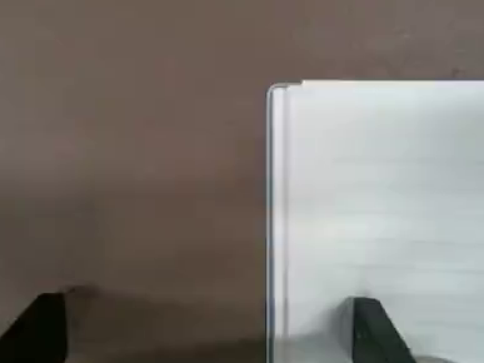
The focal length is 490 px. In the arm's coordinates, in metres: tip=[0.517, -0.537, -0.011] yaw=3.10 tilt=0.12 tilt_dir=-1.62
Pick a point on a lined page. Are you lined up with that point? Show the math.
Lined page: at (460, 238)
Going straight down, the gripper lands at: (211, 302)
Gap right in the picture ≈ 0.076 m
Gap up in the picture ≈ 0.021 m
Picture right, in the arm's axes = (cos(yaw), sin(yaw)) = (cos(3.10), sin(3.10)) = (-0.999, 0.042)
Picture up, in the arm's axes = (-sin(yaw), cos(yaw)) = (-0.042, -0.999)
Move = gap right × picture right + gap up × picture up = 0.076 × (-0.999, 0.042) + 0.021 × (-0.042, -0.999) = (-0.077, -0.018) m
Target = tip + move = (0.517, -0.537) + (-0.077, -0.018) = (0.440, -0.555) m
Distance to move = √((-0.077)² + (-0.018)²) = 0.079 m
Lined up (within 0.02 m)? 0.079 ≥ 0.02, so no
